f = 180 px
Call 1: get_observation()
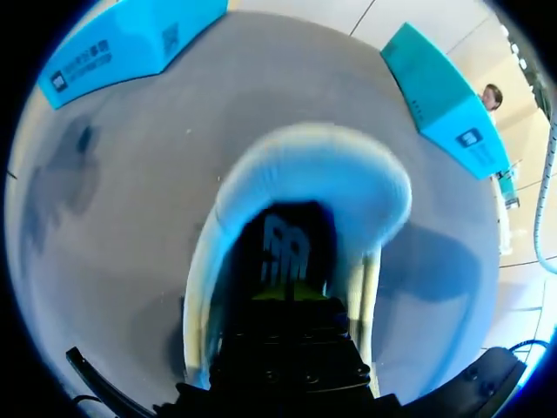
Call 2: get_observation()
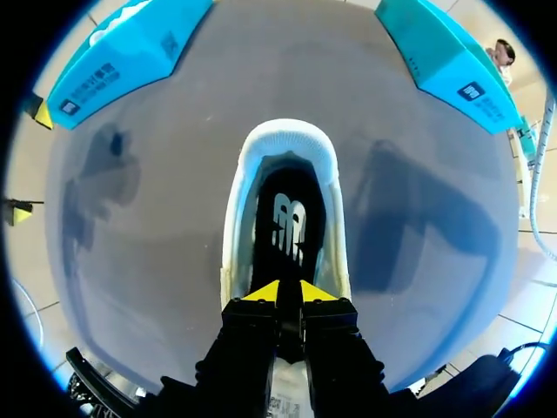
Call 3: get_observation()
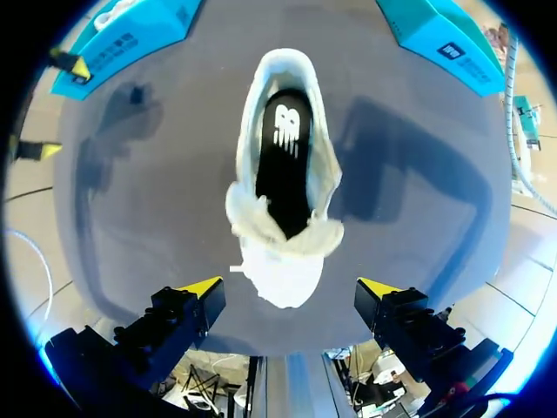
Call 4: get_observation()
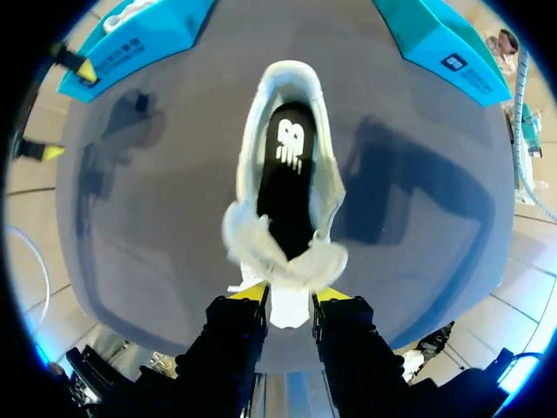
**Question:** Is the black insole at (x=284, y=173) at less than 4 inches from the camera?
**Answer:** no

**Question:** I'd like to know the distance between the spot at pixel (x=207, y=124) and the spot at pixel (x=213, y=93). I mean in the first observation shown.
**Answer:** ~1.8 inches

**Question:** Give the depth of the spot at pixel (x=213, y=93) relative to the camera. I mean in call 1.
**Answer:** About 6.0 inches.

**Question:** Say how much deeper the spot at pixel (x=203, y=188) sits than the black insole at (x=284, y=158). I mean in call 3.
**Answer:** The spot at pixel (x=203, y=188) sits 1.3 inches further back.

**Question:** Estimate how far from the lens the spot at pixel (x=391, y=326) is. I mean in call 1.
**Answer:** 6.1 inches or so.

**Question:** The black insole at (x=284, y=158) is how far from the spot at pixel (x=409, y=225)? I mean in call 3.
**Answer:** Around 9.4 inches.

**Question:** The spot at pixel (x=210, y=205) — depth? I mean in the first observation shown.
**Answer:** The depth is 5.3 inches.

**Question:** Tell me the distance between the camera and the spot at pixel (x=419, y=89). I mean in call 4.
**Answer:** The camera is 8.8 inches from the spot at pixel (x=419, y=89).

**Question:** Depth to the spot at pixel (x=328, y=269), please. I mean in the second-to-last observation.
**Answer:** 10.6 inches from the camera.

